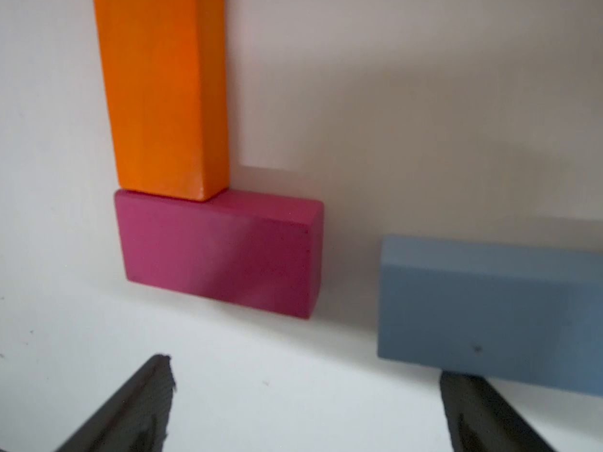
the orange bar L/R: Left
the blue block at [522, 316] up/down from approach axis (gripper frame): 3.1 cm up
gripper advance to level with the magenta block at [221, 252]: 1.3 cm
